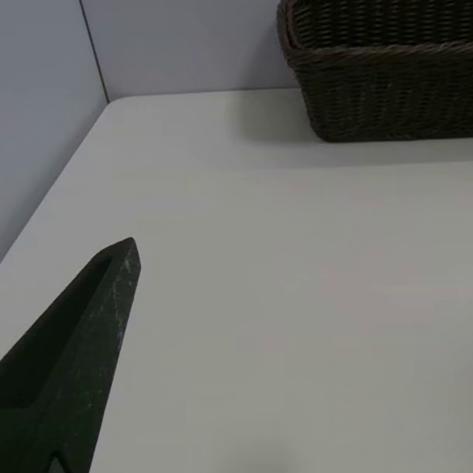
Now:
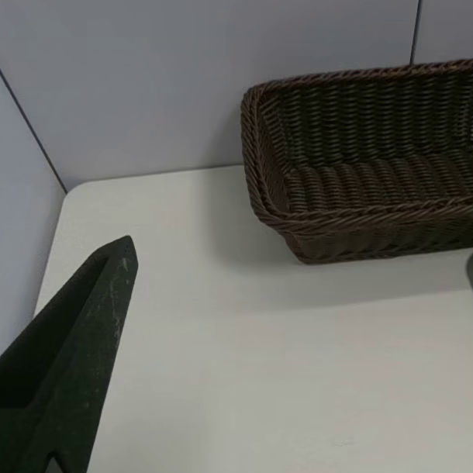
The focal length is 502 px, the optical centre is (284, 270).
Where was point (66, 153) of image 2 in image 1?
[115, 63]
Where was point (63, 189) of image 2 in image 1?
[106, 99]
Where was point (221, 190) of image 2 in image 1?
[255, 102]
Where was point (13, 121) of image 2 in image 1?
[74, 14]
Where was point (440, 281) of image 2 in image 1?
[462, 155]
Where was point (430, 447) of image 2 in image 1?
[450, 256]
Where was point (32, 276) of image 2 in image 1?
[69, 146]
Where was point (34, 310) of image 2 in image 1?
[66, 175]
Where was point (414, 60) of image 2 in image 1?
out of view
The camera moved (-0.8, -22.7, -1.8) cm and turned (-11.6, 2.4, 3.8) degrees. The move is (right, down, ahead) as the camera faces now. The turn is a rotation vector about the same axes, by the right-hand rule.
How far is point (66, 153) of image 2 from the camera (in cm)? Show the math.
Same point in image 1: (115, 63)
Lens distortion: small
Without the rotation = (115, 63) rotated by (11.6, -2.4, -3.8) degrees = (51, -59)
Shift in y = -59 - 153 = -212 px
Pixels from centre = -59 - 270 = -329 px
Depth = (focal length * move down - pixels from centre * move ahead) / shift = (502 * (-22.7) - (-329) * (-1.8)) / (-212) = (-11395.4 - 592.2) / (-212) = -11987.6 / (-212) = 56.5 cm
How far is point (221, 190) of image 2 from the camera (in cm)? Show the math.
Same point in image 1: (255, 102)
Lens distortion: small
Without the rotation = (255, 102) rotated by (11.6, -2.4, -3.8) degrees = (214, -19)
Shift in y = -19 - 190 = -209 px
Pixels from centre = -19 - 270 = -289 px
Depth = (focal length * move down - pixels from centre * move ahead) / shift = (502 * (-22.7) - (-289) * (-1.8)) / (-209) = (-11395.4 - 520.2) / (-209) = -11915.6 / (-209) = 57.0 cm
